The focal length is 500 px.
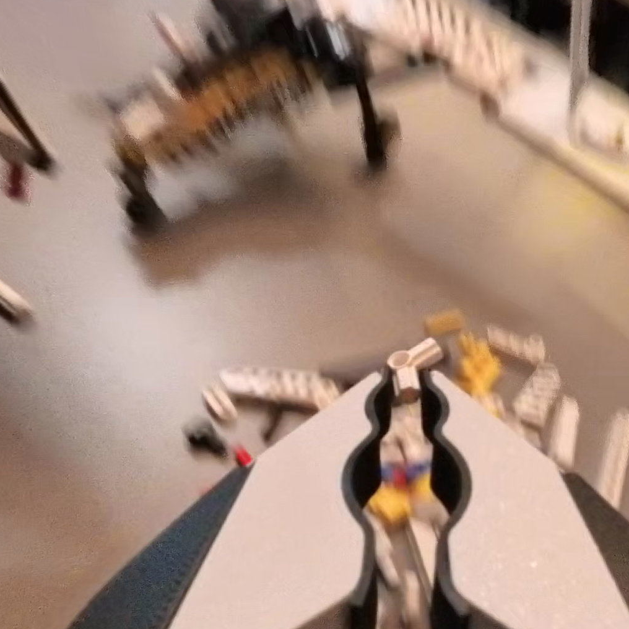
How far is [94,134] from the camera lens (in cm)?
33.8

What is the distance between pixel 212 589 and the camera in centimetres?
6.9

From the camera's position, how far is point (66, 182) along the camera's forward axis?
0.299 metres

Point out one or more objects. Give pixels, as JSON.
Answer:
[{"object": "pale grey angled connector", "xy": [410, 370]}]

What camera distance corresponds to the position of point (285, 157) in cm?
35.9

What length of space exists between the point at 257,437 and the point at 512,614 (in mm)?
148

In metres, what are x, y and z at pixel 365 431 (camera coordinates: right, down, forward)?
(0.011, 0.025, 0.102)

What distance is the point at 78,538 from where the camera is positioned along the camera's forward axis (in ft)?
0.534

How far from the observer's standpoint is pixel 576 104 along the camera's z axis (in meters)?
0.531

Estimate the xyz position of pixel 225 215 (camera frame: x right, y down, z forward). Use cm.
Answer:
(-4.4, -4.9, 30.2)

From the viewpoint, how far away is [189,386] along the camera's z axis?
0.698 ft

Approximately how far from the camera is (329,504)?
3.25 inches

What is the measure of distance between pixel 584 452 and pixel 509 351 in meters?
0.064

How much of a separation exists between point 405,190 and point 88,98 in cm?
19.9
